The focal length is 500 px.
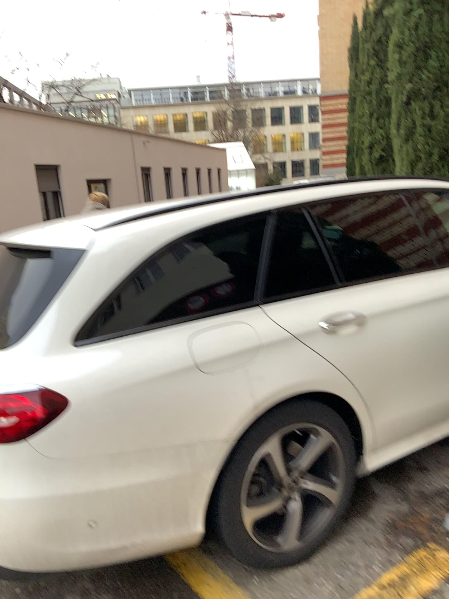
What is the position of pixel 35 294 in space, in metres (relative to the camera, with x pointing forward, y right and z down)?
(1.66, -0.63, 0.01)

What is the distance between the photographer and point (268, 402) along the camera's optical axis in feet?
5.80

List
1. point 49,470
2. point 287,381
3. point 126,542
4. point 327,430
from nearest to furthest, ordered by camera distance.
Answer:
point 49,470 < point 126,542 < point 287,381 < point 327,430

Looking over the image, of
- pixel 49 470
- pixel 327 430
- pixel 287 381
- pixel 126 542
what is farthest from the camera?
pixel 327 430

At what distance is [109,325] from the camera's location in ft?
5.49

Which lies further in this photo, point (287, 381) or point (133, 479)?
point (287, 381)

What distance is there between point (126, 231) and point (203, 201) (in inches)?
13.3

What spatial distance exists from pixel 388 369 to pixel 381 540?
2.26 ft

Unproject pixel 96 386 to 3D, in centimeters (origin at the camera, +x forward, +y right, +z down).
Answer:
(154, -40, 29)

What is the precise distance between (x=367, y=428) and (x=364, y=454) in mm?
126

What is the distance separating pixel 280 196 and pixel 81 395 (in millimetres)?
1168

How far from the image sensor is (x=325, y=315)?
1.95 metres

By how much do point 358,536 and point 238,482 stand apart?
673mm

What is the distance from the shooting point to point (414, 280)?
87.9 inches

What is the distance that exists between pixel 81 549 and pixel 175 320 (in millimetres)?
784

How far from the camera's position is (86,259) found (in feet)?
5.59

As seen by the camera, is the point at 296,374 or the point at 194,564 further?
the point at 194,564

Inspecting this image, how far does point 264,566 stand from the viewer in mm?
1887

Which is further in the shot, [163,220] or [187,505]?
[163,220]

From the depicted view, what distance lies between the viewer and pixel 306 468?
1.96 meters

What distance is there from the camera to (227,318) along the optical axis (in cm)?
180

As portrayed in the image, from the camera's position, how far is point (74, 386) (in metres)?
1.52

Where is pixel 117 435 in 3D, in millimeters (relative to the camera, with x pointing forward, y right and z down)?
(1546, -332, 443)
